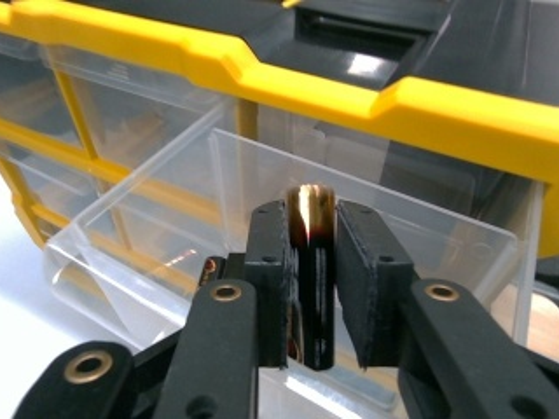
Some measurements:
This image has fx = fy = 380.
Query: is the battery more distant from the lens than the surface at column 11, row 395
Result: nope
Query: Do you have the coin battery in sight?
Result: nope
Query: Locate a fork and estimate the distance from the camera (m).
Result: not in view
